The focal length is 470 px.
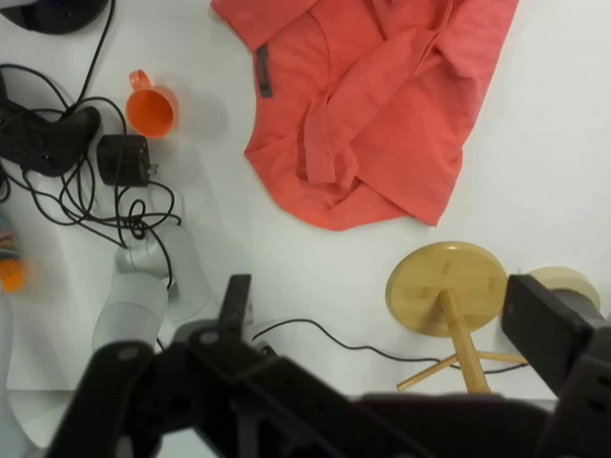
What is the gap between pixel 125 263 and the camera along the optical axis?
603 millimetres

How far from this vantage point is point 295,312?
0.728 metres

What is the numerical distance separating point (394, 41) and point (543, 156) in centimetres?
24.0

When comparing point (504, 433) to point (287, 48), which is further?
point (287, 48)

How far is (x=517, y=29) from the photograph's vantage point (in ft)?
1.678

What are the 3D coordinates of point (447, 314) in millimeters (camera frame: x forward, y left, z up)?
(650, -194, -118)

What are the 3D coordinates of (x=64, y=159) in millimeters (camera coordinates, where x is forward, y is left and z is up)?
(569, 300, 87)

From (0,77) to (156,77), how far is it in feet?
0.619

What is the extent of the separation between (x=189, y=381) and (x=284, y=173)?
500 millimetres

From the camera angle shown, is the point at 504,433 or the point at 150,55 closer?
the point at 504,433

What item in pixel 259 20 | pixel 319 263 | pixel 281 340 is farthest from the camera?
pixel 281 340

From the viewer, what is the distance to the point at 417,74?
0.512 m

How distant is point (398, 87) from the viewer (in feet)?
1.611

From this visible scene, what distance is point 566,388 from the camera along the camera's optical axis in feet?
0.302

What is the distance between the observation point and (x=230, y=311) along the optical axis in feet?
0.425

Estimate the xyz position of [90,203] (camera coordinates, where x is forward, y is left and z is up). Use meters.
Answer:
(0.633, 0.297, 0.035)

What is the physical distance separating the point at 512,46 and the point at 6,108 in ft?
1.913

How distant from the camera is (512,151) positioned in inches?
22.86

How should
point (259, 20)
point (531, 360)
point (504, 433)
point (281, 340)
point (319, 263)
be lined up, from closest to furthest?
point (504, 433) → point (531, 360) → point (259, 20) → point (319, 263) → point (281, 340)

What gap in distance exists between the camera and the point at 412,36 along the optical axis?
49.3cm

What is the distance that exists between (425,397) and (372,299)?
616 millimetres

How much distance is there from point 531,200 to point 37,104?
64.0 centimetres

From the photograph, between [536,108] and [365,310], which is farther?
[365,310]
